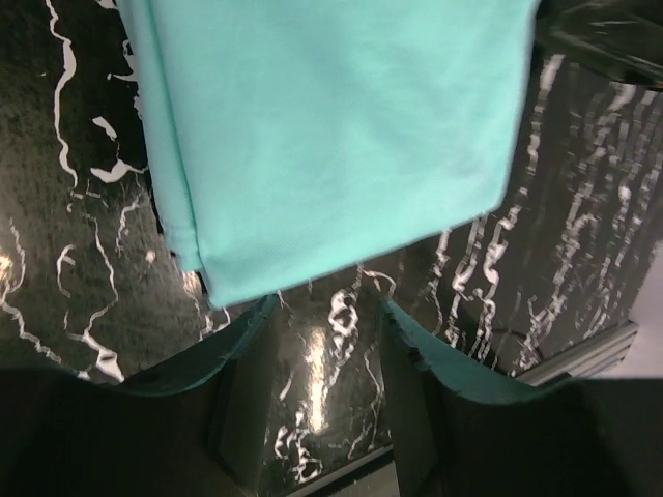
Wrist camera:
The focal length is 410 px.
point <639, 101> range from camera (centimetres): 40.5
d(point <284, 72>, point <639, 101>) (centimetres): 40.3
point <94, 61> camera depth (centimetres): 16.9
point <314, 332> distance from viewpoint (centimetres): 30.2
